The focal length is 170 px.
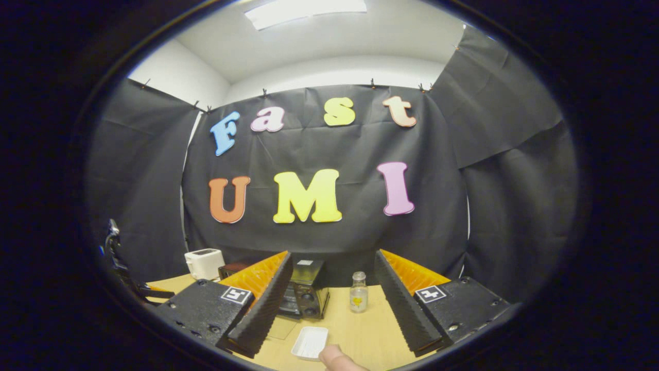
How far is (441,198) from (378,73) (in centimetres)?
155.8

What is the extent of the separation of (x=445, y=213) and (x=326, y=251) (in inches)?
26.59

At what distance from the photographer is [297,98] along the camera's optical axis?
96.1cm

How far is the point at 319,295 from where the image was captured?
39.7 cm

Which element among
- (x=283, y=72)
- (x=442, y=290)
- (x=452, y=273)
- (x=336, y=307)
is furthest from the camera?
(x=283, y=72)

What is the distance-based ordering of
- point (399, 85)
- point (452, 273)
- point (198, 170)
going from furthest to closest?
point (399, 85)
point (198, 170)
point (452, 273)

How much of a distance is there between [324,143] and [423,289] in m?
0.887

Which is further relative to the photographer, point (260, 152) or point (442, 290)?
point (260, 152)

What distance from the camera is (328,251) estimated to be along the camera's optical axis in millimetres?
760

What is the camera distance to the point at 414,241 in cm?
74.1

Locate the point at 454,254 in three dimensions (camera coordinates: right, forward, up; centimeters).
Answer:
(71.5, 67.8, -42.7)

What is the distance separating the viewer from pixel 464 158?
0.691 meters

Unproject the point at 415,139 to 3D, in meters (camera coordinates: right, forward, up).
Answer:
(0.492, 0.823, 0.323)

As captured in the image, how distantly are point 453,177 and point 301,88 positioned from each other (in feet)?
3.966

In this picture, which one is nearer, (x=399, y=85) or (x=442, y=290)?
(x=442, y=290)

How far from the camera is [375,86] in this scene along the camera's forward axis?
94.9 centimetres

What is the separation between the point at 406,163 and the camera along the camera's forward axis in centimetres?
81.0

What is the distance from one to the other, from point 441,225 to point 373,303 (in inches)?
22.54

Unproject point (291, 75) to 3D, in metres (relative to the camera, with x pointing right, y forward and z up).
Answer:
(-0.444, 1.419, 1.470)

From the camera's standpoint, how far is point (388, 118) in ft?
2.878

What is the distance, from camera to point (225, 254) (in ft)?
2.409

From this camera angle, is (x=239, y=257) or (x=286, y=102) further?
(x=286, y=102)

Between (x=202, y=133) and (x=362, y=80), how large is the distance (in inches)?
49.87
